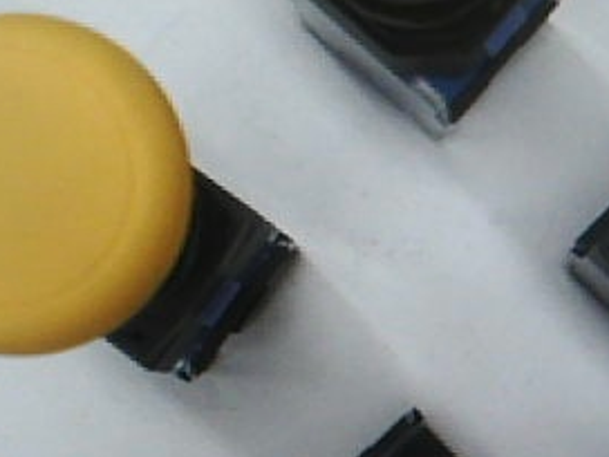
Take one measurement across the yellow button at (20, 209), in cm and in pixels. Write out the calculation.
Actual size ≈ 3.7 cm
Edges: (20, 16), (20, 352)
Size in pixels = 352 − 16 = 336 px
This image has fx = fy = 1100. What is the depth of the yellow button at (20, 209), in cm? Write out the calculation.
Depth = focal length × actual size ÷ size in pixels = 1100 × 3.7 ÷ 336 = 12.1 cm
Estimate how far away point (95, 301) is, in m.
0.121
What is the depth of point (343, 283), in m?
0.194
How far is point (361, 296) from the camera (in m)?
0.194
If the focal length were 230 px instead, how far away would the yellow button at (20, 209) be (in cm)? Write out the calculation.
Depth = focal length × actual size ÷ size in pixels = 230 × 3.7 ÷ 336 = 2.5 cm
